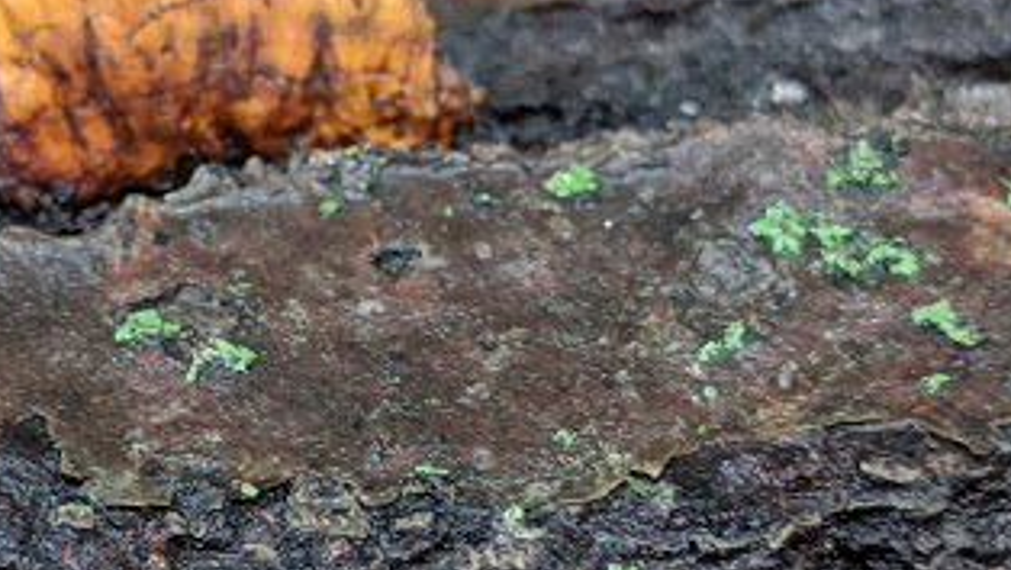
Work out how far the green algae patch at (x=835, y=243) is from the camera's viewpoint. approximately 0.129 m
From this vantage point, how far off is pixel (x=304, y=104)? approximately 0.135 m
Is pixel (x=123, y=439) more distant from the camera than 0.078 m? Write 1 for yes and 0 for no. 1
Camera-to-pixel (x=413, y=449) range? approximately 0.122 m
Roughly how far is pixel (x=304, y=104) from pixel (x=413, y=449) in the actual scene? approximately 0.024 m
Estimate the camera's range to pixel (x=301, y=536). approximately 0.119 m
